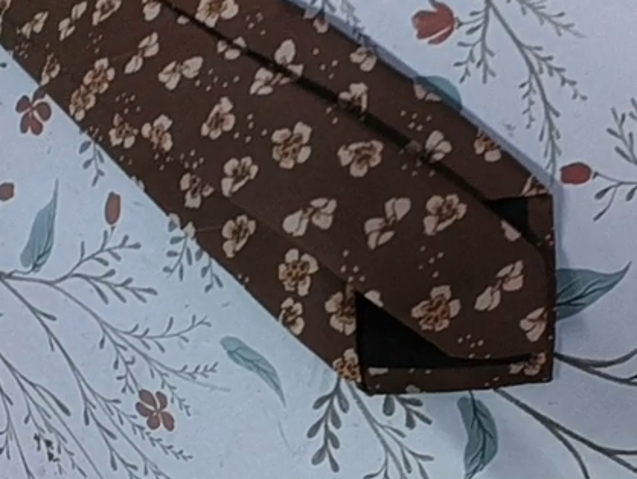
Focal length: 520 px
(1) What distance separates pixel 154,95 from the camera?
Solution: The depth is 5.3 inches.
(2) How far are pixel 398,57 and pixel 154,95 from each other?
Solution: That's roughly 2.6 inches.
(3) What distance is pixel 454,170 from the camera at?
Solution: Close to 4.7 inches.
(4) depth from camera for pixel 250,301
Solution: Around 5.5 inches.
(5) How far back from the lens is pixel 176,49?
Solution: The depth is 5.3 inches.
(6) Is the gap between the camera and pixel 96,35 smaller than 11 inches? True or false?
Solution: True.
